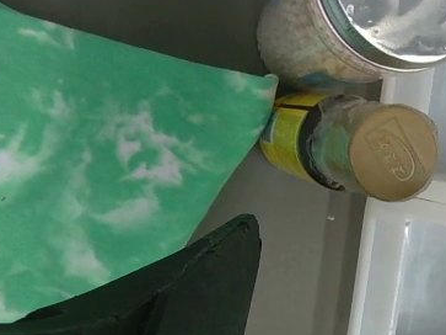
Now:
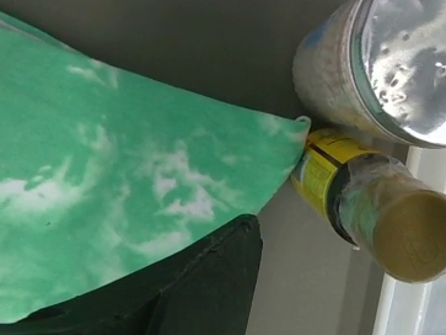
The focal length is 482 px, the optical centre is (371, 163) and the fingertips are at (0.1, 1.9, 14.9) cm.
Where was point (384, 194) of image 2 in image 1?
[358, 116]
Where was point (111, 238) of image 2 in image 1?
[73, 208]
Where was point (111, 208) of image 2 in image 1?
[72, 177]
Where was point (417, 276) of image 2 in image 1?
[396, 194]
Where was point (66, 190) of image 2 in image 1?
[23, 160]
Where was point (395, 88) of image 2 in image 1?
out of view
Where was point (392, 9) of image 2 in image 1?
out of view
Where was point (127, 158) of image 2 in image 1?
[87, 122]
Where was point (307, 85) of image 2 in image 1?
[273, 41]
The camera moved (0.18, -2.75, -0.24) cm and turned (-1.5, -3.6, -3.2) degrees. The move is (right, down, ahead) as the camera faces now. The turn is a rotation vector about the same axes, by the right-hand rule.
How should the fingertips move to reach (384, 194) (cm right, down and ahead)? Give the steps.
Same point in image 1: (358, 116)
Lens distortion: small
Without the rotation = (358, 116) rotated by (1.5, 3.6, 3.2) degrees = (391, 103)
Disparity in y = 103 − 194 = -91 px
Pixels from centre = 103 − 163 = -60 px
Depth = (focal length × move down − pixels from centre × move ahead) ÷ disparity = (482 × (-2.75) − (-60) × (-0.24)) ÷ (-91) = (-1325.5 − 14.4) ÷ (-91) = -1339.9 ÷ (-91) = 14.7 cm
Right of the camera = (x − centre x) × depth ÷ focal length = (384 − 371) × 14.7 ÷ 482 = 0.4 cm
Down from the camera = (y − centre y) × depth ÷ focal length = (194 − 163) × 14.7 ÷ 482 = 0.9 cm
Offset = (right, down, depth) − fingertips = (0.4, 0.9, 14.7) − (0.1, 1.9, 14.9) = (0.3, -1.0, -0.2) cm
Would closing now pinch that exact spot? maybe
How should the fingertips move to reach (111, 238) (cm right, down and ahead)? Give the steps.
Same point in image 1: (73, 208)
Lens distortion: small
Without the rotation = (73, 208) rotated by (1.5, 3.6, 3.2) degrees = (112, 179)
Disparity in y = 179 − 238 = -59 px
Pixels from centre = 179 − 163 = 16 px
Depth = (focal length × move down − pixels from centre × move ahead) ÷ disparity = (482 × (-2.75) − 16 × (-0.24)) ÷ (-59) = (-1325.5 − (-3.84)) ÷ (-59) = -1321.66 ÷ (-59) = 22.4 cm
Right of the camera ≈ -12.2 cm
Down from the camera ≈ 3.5 cm
Offset = (right, down, depth) − fingertips = (-12.2, 3.5, 22.4) − (0.1, 1.9, 14.9) = (-12.3, 1.6, 7.5) cm
Would closing now pinch that exact spot? no
